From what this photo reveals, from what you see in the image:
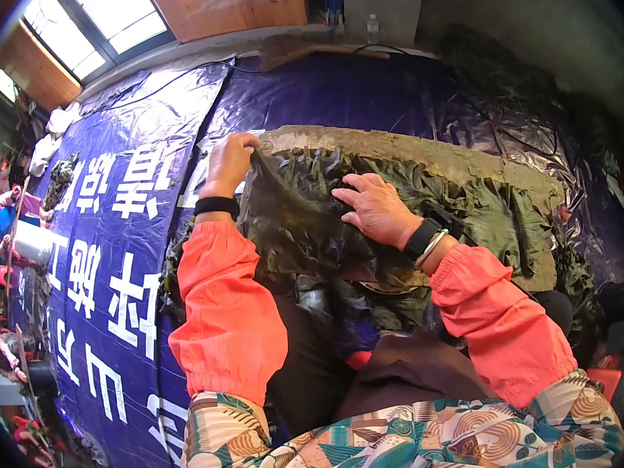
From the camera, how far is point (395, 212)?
32.8 cm

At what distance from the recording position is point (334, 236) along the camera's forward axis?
40.5 cm

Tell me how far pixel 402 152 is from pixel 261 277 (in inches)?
21.22

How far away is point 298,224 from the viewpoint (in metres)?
0.416

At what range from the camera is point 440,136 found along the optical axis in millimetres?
864

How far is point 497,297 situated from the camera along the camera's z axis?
0.219 m

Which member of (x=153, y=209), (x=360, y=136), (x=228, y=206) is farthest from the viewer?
(x=153, y=209)

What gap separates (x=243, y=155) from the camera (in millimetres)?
368

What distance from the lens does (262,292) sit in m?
0.311

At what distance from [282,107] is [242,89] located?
11.22 inches

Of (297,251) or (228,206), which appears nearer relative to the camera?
(228,206)

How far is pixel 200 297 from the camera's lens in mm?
260

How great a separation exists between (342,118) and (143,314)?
122.6 cm

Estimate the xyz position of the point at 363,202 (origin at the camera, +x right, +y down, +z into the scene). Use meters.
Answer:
(0.077, -0.048, 0.358)

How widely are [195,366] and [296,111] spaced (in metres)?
1.068

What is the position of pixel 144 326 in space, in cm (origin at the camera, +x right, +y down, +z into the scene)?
(-72.8, 39.4, 80.9)

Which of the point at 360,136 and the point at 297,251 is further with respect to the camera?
the point at 360,136

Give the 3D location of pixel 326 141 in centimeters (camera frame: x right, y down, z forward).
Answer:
(2.7, -18.4, 45.8)

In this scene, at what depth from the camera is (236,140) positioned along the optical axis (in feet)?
1.156

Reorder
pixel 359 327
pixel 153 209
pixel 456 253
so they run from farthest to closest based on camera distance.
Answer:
pixel 153 209
pixel 359 327
pixel 456 253

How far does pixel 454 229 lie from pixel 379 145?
226mm

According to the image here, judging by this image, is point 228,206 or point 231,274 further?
point 228,206

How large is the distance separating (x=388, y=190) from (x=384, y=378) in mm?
299
